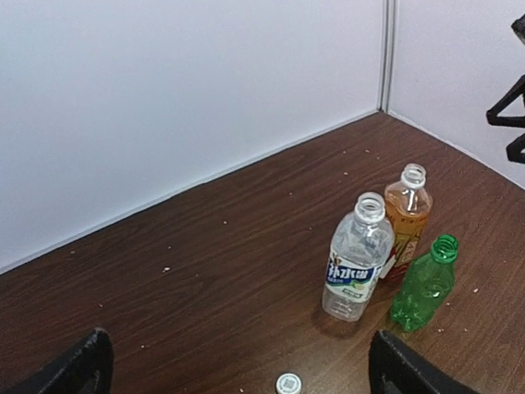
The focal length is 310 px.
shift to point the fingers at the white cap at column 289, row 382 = 61 millimeters to the right and 255 millimeters down
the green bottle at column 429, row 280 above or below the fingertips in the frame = above
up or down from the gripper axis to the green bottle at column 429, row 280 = down
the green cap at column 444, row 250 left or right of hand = right
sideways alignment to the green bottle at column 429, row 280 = 212 millimeters to the right
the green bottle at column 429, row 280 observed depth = 293 millimeters
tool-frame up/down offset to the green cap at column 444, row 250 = 85 millimeters down
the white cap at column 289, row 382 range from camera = 322 millimeters
